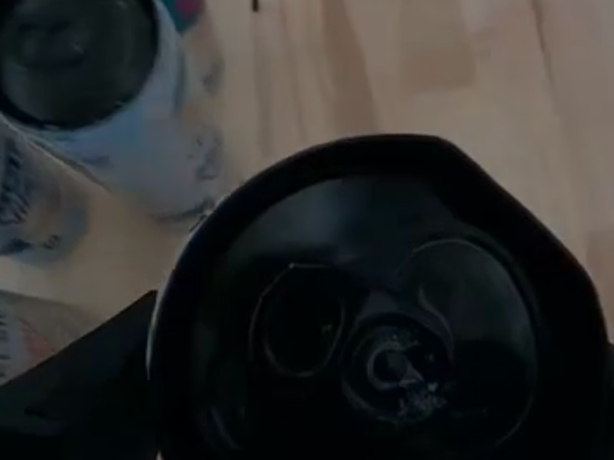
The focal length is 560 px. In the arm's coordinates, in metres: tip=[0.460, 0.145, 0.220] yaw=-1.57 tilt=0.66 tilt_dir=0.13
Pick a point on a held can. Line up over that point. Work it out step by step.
Held can: at (373, 325)
Where the gripper would land: (341, 324)
Gap right in the picture ~ 0.004 m
Gap up in the picture ~ -0.005 m
Picture right, in the arm's axes = (cos(yaw), sin(yaw)) = (cos(-1.57), sin(-1.57)) = (0.001, -1.000)
Picture up, in the arm's axes = (-sin(yaw), cos(yaw)) = (1.000, 0.001)
Move = gap right * picture right + gap up * picture up = 0.004 * (0.001, -1.000) + (-0.005) * (1.000, 0.001) = (-0.005, -0.004) m
New position = tip + move = (0.460, 0.145) + (-0.005, -0.004) = (0.455, 0.141) m
Length of the move = sqrt((-0.005)**2 + (-0.004)**2) = 0.006 m
Lined up before the move (within 0.02 m)? 0.006 < 0.02, so yes
